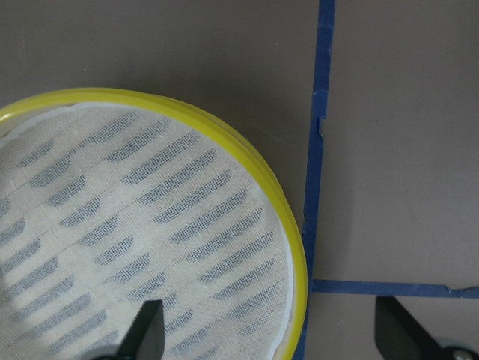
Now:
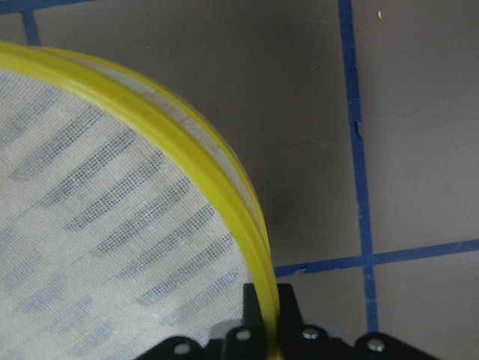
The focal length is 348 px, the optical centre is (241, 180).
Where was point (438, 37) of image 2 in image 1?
[435, 36]
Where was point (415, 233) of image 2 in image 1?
[365, 264]
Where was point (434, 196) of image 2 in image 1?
[396, 224]
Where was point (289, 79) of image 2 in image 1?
[247, 51]
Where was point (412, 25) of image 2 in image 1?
[405, 15]
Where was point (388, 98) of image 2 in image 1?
[361, 97]
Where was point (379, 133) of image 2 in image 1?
[343, 137]
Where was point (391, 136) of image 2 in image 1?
[358, 143]
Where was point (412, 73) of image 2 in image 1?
[396, 72]
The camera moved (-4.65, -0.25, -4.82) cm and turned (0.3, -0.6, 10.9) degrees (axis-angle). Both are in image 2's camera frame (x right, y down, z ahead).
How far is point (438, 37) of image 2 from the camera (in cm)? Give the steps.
In image 1: (435, 36)
Lens distortion: small
Without the rotation = (435, 36) rotated by (-0.3, 0.6, -10.9) degrees = (409, 3)
Disparity in y = 3 - 37 = -34 px
Pixels from centre = 3 - 180 = -177 px
Depth = (focal length * move down - pixels from centre * move ahead) / disparity = (348 * (-0.25) - (-177) * (-4.82)) / (-34) = (-87 - 853.14) / (-34) = -940.14 / (-34) = 27.7 cm
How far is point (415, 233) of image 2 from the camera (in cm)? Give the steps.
In image 1: (365, 264)
Lens distortion: small
Without the rotation = (365, 264) rotated by (-0.3, 0.6, -10.9) degrees = (383, 241)
Disparity in x = 383 - 415 = -32 px
Pixels from centre = 383 - 241 = 142 px
Depth = (focal length * move right - pixels from centre * move ahead) / disparity = (348 * (-4.65) - 142 * (-4.82)) / (-32) = (-1618.2 - (-684.44)) / (-32) = -933.76 / (-32) = 29.2 cm
